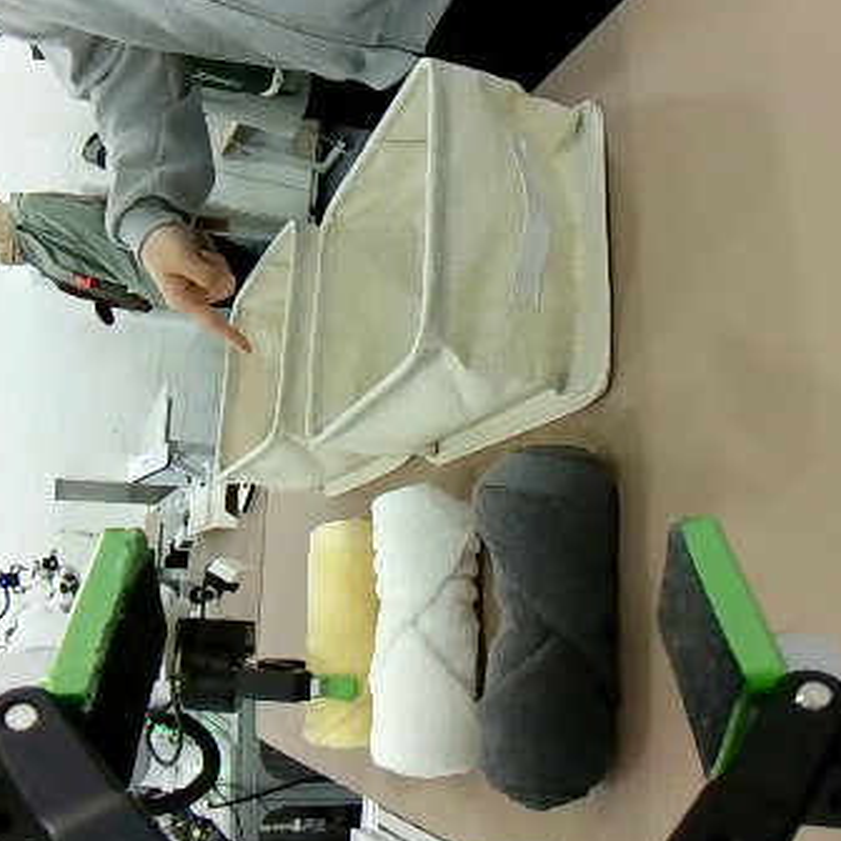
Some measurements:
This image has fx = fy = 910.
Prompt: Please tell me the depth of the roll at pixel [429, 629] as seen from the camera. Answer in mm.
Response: Roughly 618 mm from the viewpoint.

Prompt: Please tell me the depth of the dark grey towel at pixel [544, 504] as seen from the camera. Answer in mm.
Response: Roughly 508 mm from the viewpoint.

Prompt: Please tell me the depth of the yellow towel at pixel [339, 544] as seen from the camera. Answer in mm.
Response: Roughly 823 mm from the viewpoint.

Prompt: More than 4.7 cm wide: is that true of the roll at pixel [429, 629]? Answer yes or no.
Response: yes

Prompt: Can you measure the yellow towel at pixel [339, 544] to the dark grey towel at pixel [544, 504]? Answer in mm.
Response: Estimated: 365 mm.

